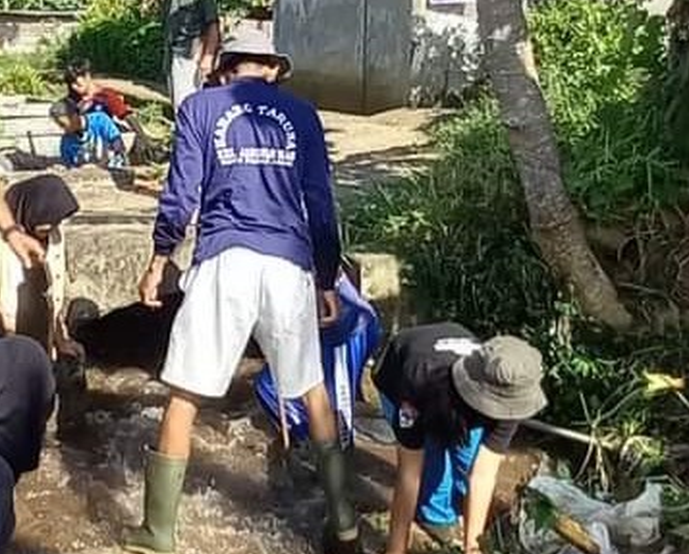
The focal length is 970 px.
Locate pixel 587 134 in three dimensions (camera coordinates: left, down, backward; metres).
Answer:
(-1.38, -0.82, -5.69)

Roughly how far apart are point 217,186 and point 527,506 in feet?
5.36

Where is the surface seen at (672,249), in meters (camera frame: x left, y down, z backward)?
(-1.62, -0.15, -5.07)

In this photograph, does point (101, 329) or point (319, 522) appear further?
point (101, 329)

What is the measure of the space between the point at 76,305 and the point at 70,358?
26.9 inches

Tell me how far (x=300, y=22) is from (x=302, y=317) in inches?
478

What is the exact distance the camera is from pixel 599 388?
4.86 meters

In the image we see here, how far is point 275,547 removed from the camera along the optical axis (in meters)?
4.25

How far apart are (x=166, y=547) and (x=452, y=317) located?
2.30 meters

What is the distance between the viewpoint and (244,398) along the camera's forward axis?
5.70 m

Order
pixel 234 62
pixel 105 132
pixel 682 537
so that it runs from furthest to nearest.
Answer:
pixel 105 132 > pixel 234 62 > pixel 682 537

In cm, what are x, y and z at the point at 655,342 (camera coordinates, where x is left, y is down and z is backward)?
(-146, 30, -485)

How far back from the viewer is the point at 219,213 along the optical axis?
12.3 feet

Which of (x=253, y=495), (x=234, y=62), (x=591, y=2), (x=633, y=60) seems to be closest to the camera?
(x=234, y=62)

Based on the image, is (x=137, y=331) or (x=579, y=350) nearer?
(x=579, y=350)

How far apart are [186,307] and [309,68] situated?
11.6 m

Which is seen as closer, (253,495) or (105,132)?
(253,495)

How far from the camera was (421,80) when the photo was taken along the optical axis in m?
12.3

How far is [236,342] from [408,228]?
2.49 meters

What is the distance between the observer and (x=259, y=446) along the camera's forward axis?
511cm

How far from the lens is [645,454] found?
172 inches

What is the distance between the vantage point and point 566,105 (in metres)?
6.75

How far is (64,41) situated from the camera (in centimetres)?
2025
